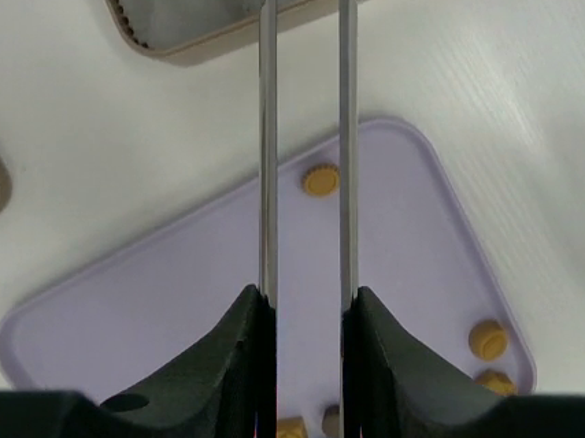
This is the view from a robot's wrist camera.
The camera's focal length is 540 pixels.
Range to the surface at (388, 162)? Use inches. Reply in plain English.
=> The camera is 12.8 inches from the surface at (388, 162).
The surface at (30, 351) from the surface at (26, 285), distance? Use inches. Reply in plain English.
=> roughly 1.8 inches
quick q: the surface at (218, 252) under 7 inches from the cam? Yes or no?
=> No
Camera distance of the surface at (30, 351)? Use inches. Reply in plain English.
=> I'd estimate 14.1 inches.
What is the distance between the surface at (76, 70) and the surface at (388, 162), measured point to point? Use inches. Reply in plain English.
=> The distance is about 7.6 inches.
Is the camera more than 20 inches away from the surface at (518, 151)? Yes or no?
=> No
How far do you reckon the surface at (218, 252) is from the surface at (518, 151)? Use inches. Reply in plain English.
=> Around 7.7 inches, point to point.
